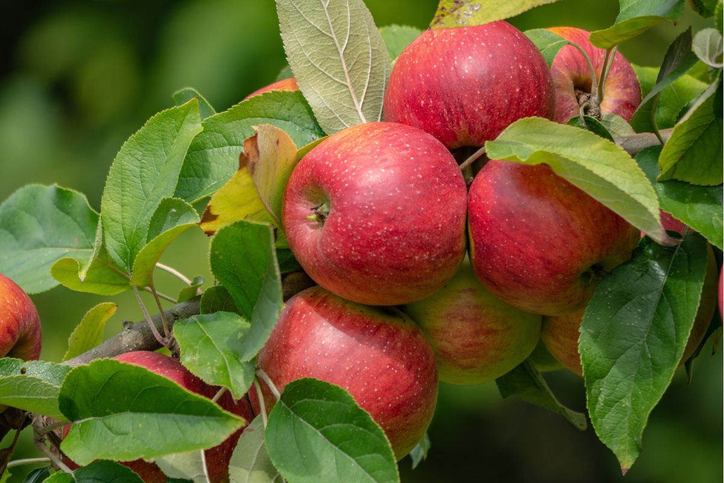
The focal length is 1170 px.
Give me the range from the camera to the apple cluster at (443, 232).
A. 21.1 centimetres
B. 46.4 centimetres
B.

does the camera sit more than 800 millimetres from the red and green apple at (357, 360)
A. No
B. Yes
A.

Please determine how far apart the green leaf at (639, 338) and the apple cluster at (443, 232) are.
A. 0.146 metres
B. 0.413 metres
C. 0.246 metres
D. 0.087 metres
D.

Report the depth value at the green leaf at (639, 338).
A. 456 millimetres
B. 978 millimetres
A.

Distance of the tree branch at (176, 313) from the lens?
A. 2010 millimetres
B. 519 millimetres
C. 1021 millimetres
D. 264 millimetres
B.

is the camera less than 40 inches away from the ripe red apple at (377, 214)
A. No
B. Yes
B.

